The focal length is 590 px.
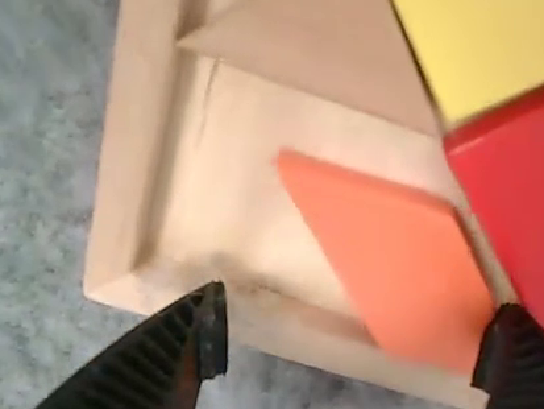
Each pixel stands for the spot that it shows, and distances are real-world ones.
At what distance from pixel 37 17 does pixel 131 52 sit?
21mm

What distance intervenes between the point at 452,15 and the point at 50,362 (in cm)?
12.5

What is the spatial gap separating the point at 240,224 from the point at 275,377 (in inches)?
1.73

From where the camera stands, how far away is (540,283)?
0.365 feet

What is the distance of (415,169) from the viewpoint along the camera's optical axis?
0.109 m

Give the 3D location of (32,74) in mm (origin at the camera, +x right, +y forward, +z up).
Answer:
(-46, 115, 25)

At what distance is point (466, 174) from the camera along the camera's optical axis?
0.103 meters

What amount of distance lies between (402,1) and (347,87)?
16 mm

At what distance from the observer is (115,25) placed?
4.27 inches

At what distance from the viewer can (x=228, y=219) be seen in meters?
0.121

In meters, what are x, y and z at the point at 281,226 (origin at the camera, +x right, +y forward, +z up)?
(0.002, 0.120, -0.004)

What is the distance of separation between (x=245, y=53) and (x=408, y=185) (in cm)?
3.9

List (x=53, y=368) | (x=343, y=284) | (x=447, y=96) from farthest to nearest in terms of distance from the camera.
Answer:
(x=53, y=368) > (x=343, y=284) > (x=447, y=96)

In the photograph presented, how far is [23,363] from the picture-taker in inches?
6.04

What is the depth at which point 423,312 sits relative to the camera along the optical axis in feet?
0.392

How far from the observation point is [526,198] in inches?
4.08

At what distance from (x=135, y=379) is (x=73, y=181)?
0.163ft

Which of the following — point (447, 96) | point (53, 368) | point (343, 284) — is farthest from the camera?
point (53, 368)

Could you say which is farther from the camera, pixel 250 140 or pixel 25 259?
pixel 25 259

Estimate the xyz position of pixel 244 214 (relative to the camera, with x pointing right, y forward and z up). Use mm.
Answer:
(-6, 120, -2)

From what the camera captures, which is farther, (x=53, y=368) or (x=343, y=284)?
(x=53, y=368)

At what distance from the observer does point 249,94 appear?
10.8 centimetres

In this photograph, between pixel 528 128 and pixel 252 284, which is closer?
pixel 528 128
